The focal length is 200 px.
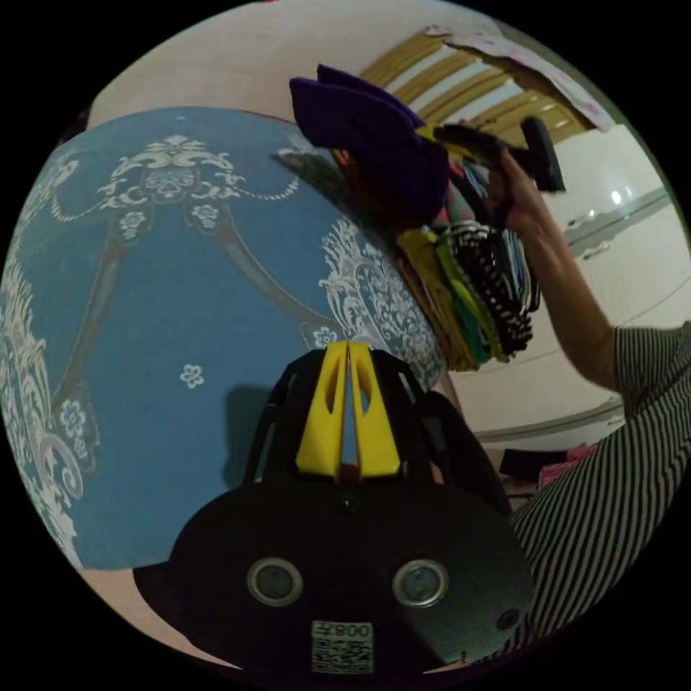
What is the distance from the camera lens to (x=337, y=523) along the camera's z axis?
1.64 inches
